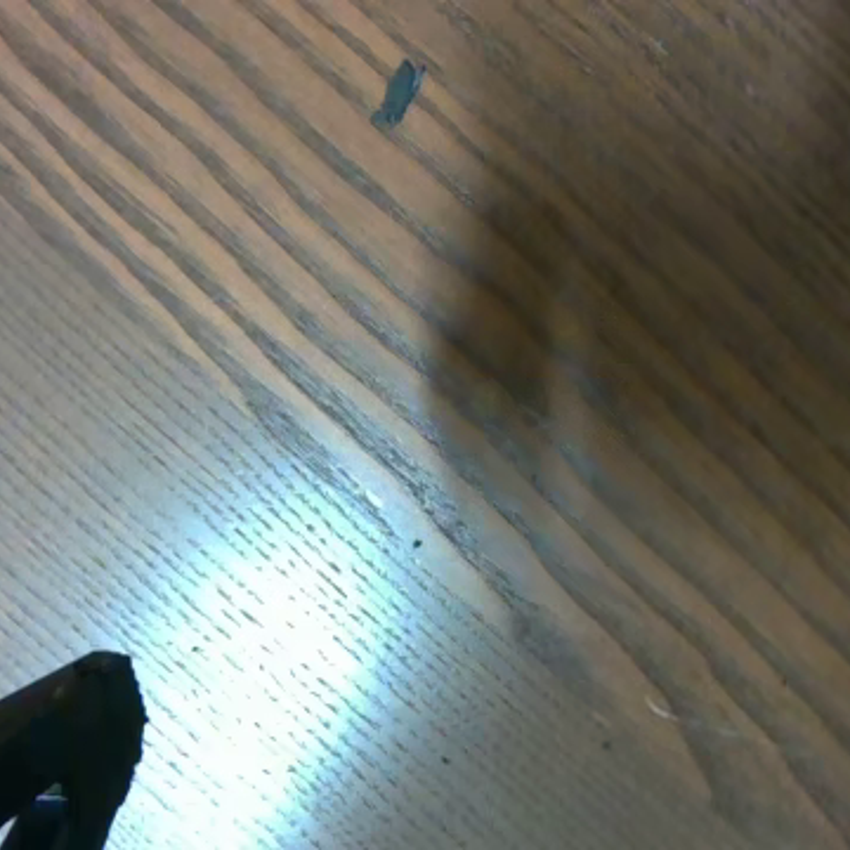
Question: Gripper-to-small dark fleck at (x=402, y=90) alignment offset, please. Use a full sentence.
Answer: The sideways and vertical offset from the gripper's axis to the small dark fleck at (x=402, y=90) is 18mm to the left and 65mm up.

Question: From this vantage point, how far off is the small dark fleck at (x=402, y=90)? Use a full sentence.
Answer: The small dark fleck at (x=402, y=90) has a depth from the camera of 164mm.

